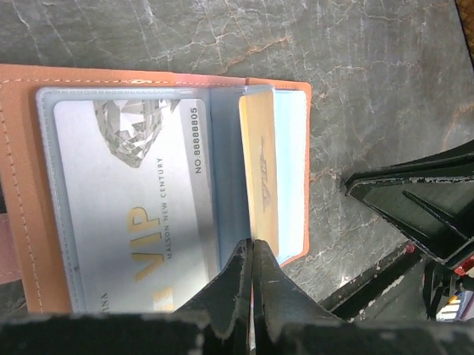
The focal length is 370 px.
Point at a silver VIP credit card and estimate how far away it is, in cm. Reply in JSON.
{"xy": [124, 137], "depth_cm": 12.0}
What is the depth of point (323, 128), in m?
0.231
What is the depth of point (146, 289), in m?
0.138
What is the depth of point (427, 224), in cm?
24.4
